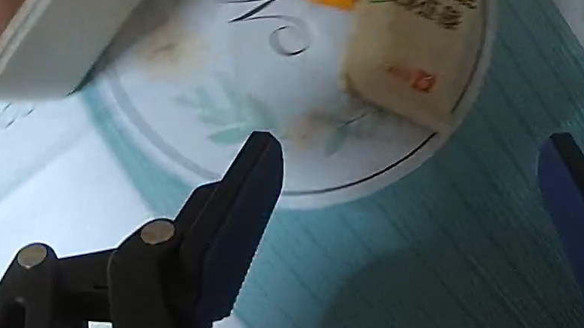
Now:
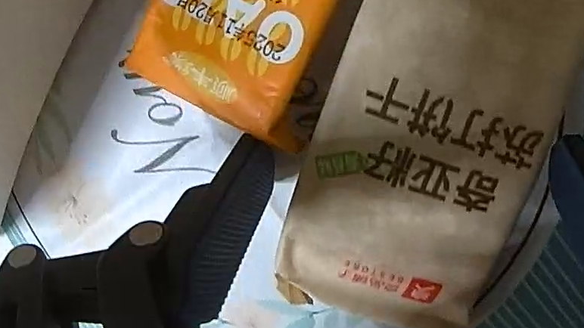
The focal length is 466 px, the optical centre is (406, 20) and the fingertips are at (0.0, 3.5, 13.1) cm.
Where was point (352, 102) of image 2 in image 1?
out of view
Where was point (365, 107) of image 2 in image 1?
out of view
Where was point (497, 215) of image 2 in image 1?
[461, 33]
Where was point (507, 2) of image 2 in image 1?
out of view
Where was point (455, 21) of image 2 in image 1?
out of view
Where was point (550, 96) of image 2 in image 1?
out of view
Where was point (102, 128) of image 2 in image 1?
out of view
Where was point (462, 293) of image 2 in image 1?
[445, 84]
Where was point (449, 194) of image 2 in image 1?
[436, 17]
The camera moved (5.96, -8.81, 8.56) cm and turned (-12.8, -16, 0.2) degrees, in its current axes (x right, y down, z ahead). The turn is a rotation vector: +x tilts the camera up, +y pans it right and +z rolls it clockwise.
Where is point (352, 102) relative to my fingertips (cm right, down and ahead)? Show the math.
Match in image 1: out of view, so can't triangulate
Estimated depth ~ 11.2 cm
Right of the camera = (x - centre x) * depth / focal length = (352 - 406) * 11.2 / 466 = -1.3 cm
Down from the camera = (y - centre y) * depth / focal length = (102 - 20) * 11.2 / 466 = 2.0 cm
Offset = (right, down, depth) - fingertips = (-1.3, 2.0, 11.2) - (0.0, 3.5, 13.1) = (-1.3, -1.5, -1.9) cm
Would the fingertips close on that exact spot? no
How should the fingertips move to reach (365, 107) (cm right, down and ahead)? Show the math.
Match in image 1: out of view, so can't triangulate
Estimated depth ~ 11.2 cm
Right of the camera = (x - centre x) * depth / focal length = (365 - 406) * 11.2 / 466 = -1.0 cm
Down from the camera = (y - centre y) * depth / focal length = (107 - 20) * 11.2 / 466 = 2.1 cm
Offset = (right, down, depth) - fingertips = (-1.0, 2.1, 11.2) - (0.0, 3.5, 13.1) = (-1.0, -1.4, -1.9) cm
Would the fingertips close on that exact spot? maybe
